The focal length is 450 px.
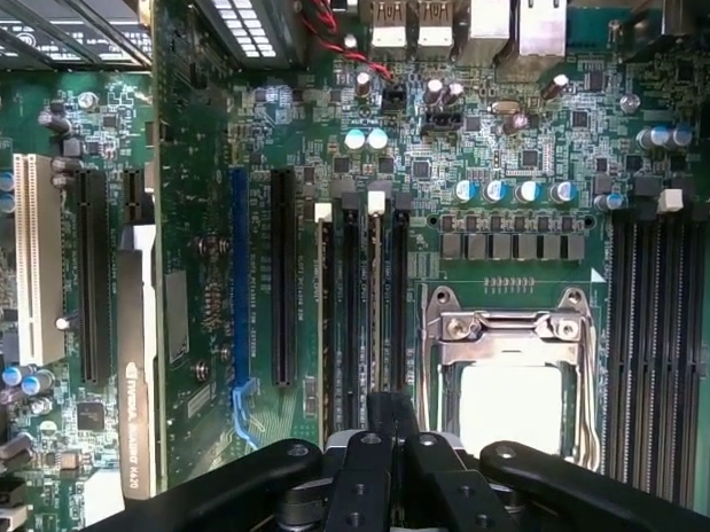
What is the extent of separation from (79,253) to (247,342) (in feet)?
0.261

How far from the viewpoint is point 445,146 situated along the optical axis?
0.190m

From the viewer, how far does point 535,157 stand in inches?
7.45

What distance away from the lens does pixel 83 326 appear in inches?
7.46

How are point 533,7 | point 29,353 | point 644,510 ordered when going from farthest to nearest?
point 29,353
point 533,7
point 644,510

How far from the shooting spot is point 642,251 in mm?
188

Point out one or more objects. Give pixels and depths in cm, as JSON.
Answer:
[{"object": "silver processor socket", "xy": [510, 376], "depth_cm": 18.8}]

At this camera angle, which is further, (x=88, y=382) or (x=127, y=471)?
(x=88, y=382)

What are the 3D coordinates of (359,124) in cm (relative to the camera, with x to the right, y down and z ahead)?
(0.2, -6.0, 19.0)

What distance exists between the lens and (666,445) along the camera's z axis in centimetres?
19.3

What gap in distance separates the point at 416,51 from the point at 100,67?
5.17 inches

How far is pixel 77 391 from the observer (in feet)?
0.646

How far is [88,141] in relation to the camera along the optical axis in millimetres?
191

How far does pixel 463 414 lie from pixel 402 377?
3.0 cm

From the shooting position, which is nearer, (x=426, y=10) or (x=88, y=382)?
(x=426, y=10)

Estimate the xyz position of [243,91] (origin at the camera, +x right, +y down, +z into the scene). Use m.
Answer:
(-0.047, -0.074, 0.190)

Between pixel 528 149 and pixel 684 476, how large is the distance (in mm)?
157

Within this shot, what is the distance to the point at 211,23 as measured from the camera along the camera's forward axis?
149 millimetres
